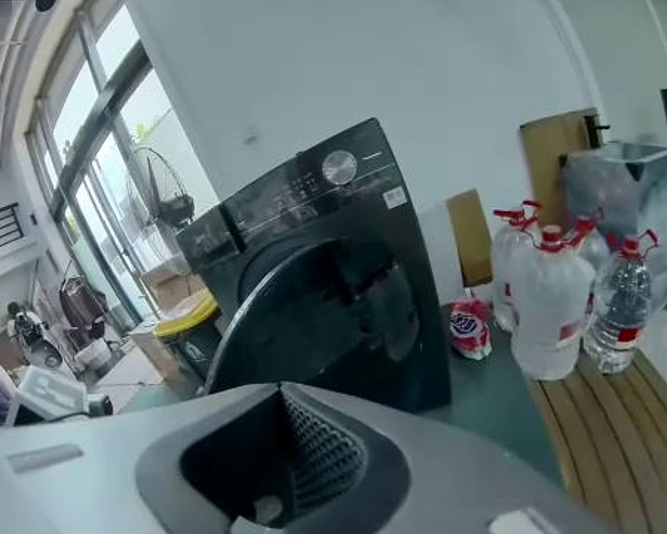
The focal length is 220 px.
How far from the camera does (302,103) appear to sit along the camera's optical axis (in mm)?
1031

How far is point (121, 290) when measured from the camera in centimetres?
225.7

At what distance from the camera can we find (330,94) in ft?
3.280

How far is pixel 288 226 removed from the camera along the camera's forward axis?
48.4 centimetres

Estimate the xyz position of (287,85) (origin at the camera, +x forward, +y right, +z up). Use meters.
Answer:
(0.994, -0.198, 0.964)

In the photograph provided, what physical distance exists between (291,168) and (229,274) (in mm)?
322

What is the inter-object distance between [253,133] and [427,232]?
105.5 cm

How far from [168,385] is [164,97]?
2.416 m

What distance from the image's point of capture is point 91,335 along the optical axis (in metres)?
2.109

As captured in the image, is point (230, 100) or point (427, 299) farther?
point (230, 100)

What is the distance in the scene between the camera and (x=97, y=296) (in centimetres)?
228.4

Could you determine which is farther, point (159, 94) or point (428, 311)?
point (159, 94)

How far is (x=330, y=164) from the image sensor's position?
0.415 meters

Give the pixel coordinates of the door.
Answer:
(329, 305)

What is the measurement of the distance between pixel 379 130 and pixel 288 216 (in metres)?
0.253

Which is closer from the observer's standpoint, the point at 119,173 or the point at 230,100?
the point at 230,100

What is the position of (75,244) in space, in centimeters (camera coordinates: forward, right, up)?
(212.2, -406.5, 42.3)

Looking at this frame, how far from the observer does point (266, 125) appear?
1.094m
